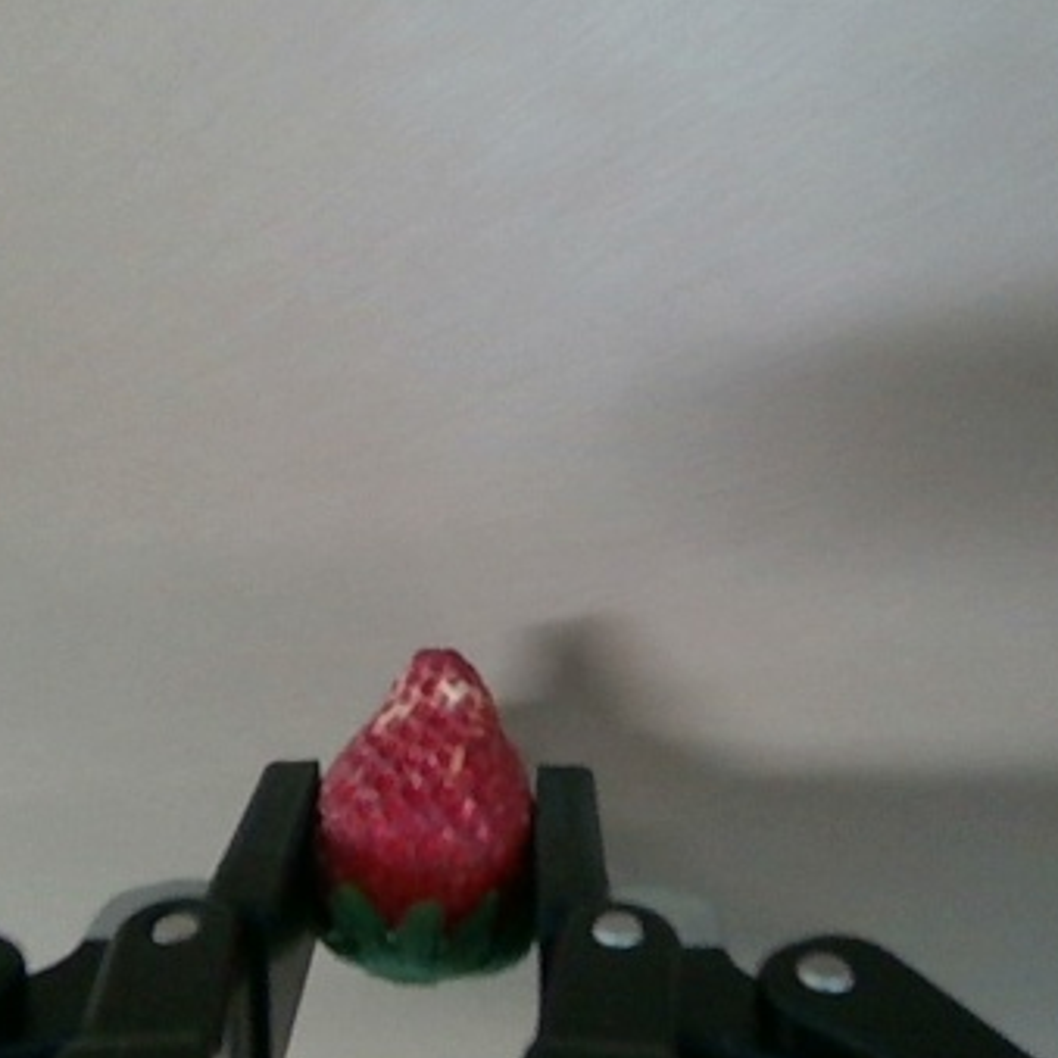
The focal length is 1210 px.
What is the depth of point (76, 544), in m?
0.213
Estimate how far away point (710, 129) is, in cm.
16.0
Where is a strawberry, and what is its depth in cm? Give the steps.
Position in the image: (426, 800)
Edge pixels: (426, 650), (426, 981)
Size in pixels = 981 - 650 = 331 px
Physical size ~ 3.9 cm
Depth = focal length * physical size / size in pixels = 1210 * 3.9 / 331 = 14.3 cm
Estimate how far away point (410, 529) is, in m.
0.187
